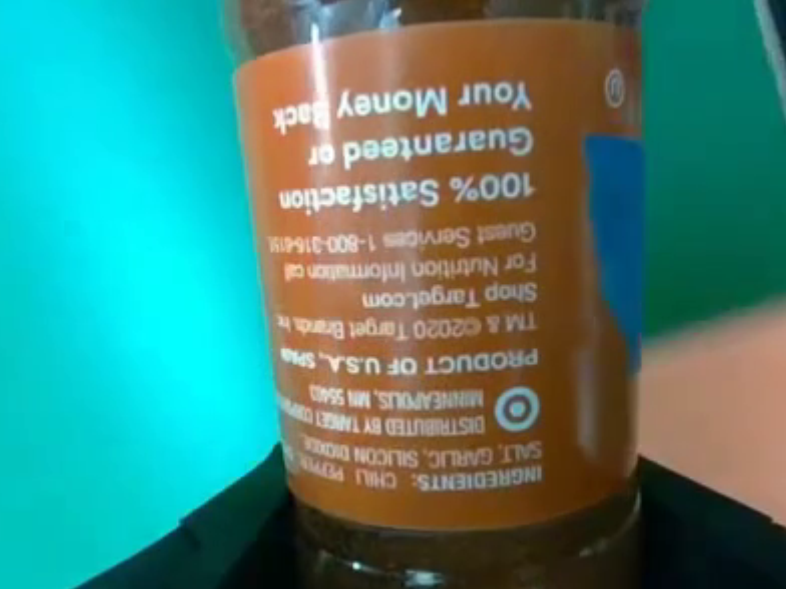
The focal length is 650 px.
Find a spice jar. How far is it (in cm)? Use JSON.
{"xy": [440, 115], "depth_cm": 5.9}
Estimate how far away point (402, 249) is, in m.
0.062
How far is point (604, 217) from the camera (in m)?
0.065
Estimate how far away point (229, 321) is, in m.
0.266
